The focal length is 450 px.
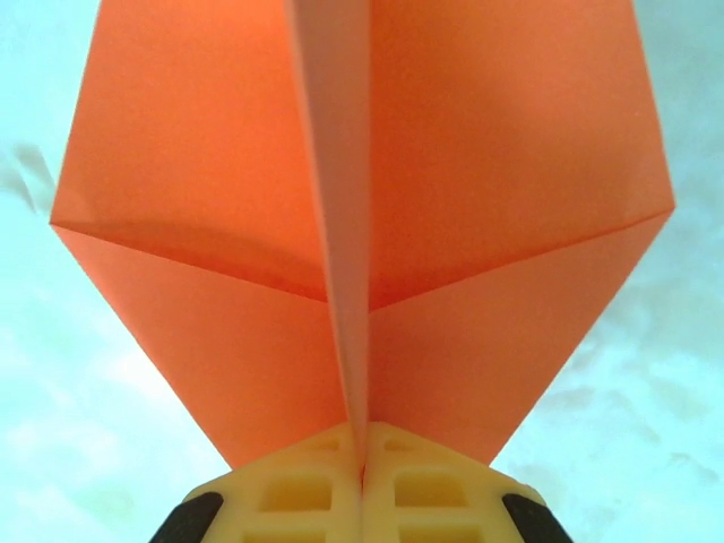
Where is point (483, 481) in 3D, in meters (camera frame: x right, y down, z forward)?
(0.018, 0.031, 0.066)

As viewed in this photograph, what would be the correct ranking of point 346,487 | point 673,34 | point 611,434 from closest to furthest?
point 346,487
point 673,34
point 611,434

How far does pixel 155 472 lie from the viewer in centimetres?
15.8

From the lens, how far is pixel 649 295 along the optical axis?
0.14 m

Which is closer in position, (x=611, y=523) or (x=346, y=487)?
(x=346, y=487)

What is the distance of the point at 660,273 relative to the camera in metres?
0.13

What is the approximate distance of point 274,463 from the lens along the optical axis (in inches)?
2.85

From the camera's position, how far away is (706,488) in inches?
5.75

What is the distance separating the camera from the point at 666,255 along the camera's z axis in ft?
0.43

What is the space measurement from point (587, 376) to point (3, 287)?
0.19 meters

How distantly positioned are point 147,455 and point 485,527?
140mm

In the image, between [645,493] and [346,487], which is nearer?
[346,487]

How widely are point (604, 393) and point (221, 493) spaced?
0.13m

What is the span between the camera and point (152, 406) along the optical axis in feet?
0.50

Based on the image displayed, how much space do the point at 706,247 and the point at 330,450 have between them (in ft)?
0.42

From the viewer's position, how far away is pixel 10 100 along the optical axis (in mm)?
134

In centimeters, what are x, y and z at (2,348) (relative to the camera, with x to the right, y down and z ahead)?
(-12.4, 2.5, 15.1)
